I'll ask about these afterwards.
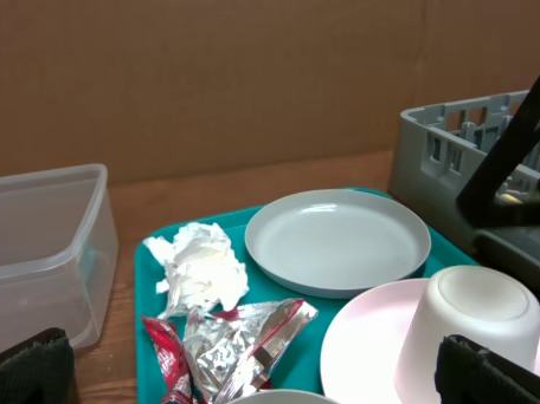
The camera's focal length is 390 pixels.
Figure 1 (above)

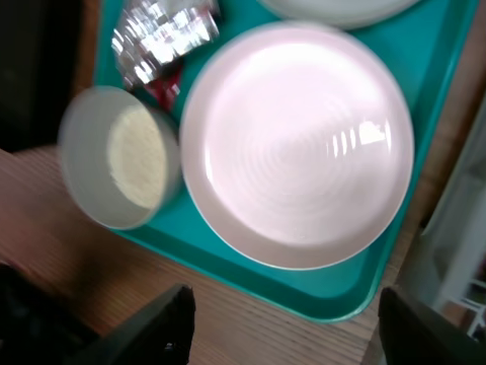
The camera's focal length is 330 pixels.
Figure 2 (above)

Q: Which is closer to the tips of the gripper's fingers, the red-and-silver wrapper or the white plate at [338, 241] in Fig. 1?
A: red-and-silver wrapper
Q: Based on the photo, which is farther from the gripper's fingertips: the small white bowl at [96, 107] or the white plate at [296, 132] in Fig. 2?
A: small white bowl
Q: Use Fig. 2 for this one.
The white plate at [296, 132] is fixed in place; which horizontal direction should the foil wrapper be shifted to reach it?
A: right
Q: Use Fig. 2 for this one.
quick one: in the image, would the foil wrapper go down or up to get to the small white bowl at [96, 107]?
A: down
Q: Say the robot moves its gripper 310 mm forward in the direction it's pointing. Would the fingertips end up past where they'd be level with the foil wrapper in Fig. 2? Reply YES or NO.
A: YES
